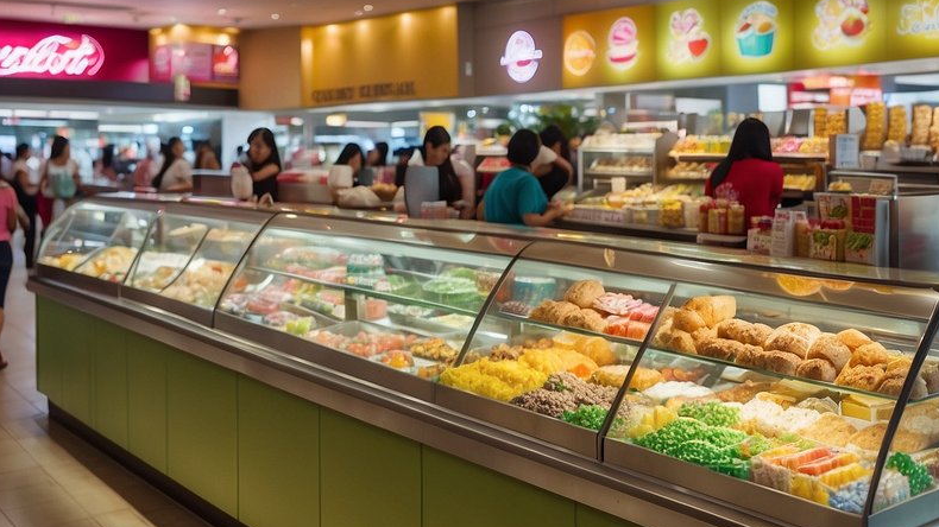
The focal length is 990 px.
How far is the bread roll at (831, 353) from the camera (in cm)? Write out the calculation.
Edges: (812, 342), (850, 359)
True size ~ 11.0 cm
Size in the image = sqrt((850 - 812)**2 + (359 - 342)**2) = 42 px
Depth = focal length * true size / size in the image = 990 * 11.0 / 42 = 259.3 cm
